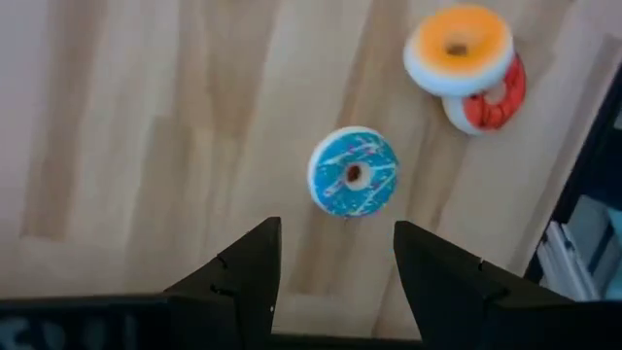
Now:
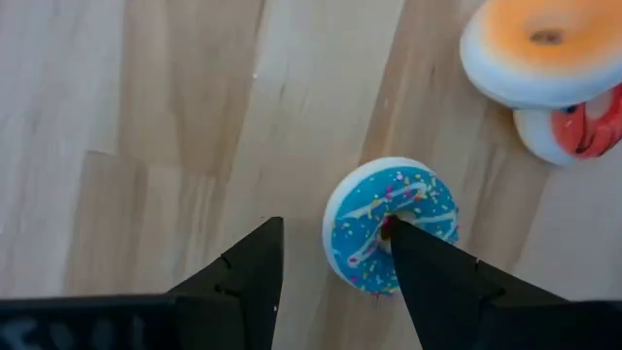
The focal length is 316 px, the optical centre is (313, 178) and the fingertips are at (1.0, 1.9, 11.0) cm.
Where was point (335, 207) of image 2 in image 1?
[316, 157]
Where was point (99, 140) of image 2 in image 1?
[160, 106]
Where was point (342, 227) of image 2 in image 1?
[320, 171]
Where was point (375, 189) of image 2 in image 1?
[342, 146]
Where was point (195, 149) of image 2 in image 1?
[224, 118]
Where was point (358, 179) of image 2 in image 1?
[331, 140]
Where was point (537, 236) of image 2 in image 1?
[461, 186]
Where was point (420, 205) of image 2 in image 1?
[372, 158]
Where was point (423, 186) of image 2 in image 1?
[374, 145]
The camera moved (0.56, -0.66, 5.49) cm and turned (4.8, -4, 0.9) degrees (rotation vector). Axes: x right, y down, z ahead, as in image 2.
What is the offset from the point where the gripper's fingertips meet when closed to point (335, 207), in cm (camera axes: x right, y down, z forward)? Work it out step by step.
In image 1: (316, 157)
Lens distortion: small
Without the rotation = (316, 157) rotated by (-4.8, 4, -0.9) degrees = (338, 183)
Parallax in y = 183 - 207 = -24 px
Pixels from centre = 183 - 178 = 5 px
Depth = (focal length * move down - pixels from centre * move ahead) / parallax = (316 * (-0.66) - 5 * 5.49) / (-24) = (-208.56 - 27.45) / (-24) = -236.01 / (-24) = 9.8 cm
Right of the camera = (x - centre x) * depth / focal length = (335 - 313) * 9.8 / 316 = 0.7 cm
Down from the camera = (y - centre y) * depth / focal length = (207 - 178) * 9.8 / 316 = 0.9 cm
From the fingertips = (right, down, depth) - fingertips = (0.7, 0.9, 9.8) - (1.0, 1.9, 11.0) = (-0.3, -1.0, -1.2) cm
Between the fingers? maybe
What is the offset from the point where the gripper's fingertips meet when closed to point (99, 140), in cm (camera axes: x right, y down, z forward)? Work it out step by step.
In image 1: (160, 106)
Lens distortion: small
Without the rotation = (160, 106) rotated by (-4.8, 4, -0.9) degrees = (188, 137)
Parallax in x = 188 - 99 = 89 px
Pixels from centre = 188 - 313 = -125 px
Depth = (focal length * move right - pixels from centre * move ahead) / parallax = (316 * 0.56 - (-125) * 5.49) / 89 = (176.96 - (-686.25)) / 89 = 863.21 / 89 = 9.7 cm
Right of the camera = (x - centre x) * depth / focal length = (99 - 313) * 9.7 / 316 = -6.6 cm
Down from the camera = (y - centre y) * depth / focal length = (140 - 178) * 9.7 / 316 = -1.2 cm
From the fingertips = (right, down, depth) - fingertips = (-6.6, -1.2, 9.7) - (1.0, 1.9, 11.0) = (-7.6, -3.1, -1.3) cm
Between the fingers? no
